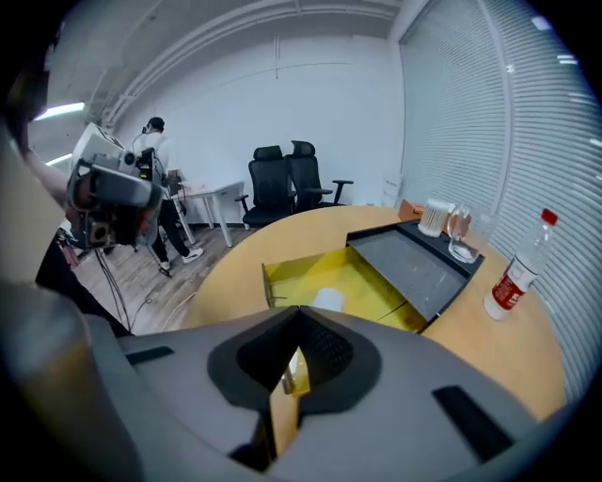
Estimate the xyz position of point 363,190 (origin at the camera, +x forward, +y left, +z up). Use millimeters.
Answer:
(1620, -765, 574)

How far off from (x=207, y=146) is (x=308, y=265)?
7.589 ft

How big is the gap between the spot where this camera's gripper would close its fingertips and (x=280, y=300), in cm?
14.1

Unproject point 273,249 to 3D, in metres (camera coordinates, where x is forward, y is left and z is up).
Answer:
(0.380, 0.077, -0.032)

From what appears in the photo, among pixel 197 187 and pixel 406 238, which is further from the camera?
pixel 197 187

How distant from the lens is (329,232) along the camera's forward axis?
17.65 inches

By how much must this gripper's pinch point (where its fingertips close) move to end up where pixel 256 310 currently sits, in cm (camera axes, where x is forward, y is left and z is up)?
(11.5, 7.0, -7.2)

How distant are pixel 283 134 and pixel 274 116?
250 mm

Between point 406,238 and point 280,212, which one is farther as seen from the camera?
point 280,212

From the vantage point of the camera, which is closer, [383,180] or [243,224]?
[383,180]

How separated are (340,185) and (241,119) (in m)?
1.484

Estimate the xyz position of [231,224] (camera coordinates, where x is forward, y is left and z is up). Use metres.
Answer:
(2.151, 1.122, 0.205)

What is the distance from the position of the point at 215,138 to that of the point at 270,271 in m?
2.197

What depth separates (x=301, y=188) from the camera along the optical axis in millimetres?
1433

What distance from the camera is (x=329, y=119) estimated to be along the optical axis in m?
1.273

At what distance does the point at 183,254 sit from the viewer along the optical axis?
1452 millimetres

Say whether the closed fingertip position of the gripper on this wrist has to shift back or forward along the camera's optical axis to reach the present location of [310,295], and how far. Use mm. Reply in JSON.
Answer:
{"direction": "forward", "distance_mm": 134}

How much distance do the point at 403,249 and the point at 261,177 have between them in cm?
169.2

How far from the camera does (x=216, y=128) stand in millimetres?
1458

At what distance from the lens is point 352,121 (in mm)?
1242

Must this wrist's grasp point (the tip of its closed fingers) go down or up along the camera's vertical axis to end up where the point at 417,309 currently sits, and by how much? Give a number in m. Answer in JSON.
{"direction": "down", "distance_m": 0.037}

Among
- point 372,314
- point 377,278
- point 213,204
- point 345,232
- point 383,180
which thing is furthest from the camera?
point 213,204

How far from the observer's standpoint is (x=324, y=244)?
391mm

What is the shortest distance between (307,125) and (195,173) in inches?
71.67

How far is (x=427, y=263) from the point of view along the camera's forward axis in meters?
0.206

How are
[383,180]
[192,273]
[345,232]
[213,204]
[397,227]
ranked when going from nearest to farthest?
[397,227] → [345,232] → [192,273] → [383,180] → [213,204]

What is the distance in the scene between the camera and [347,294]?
0.237m
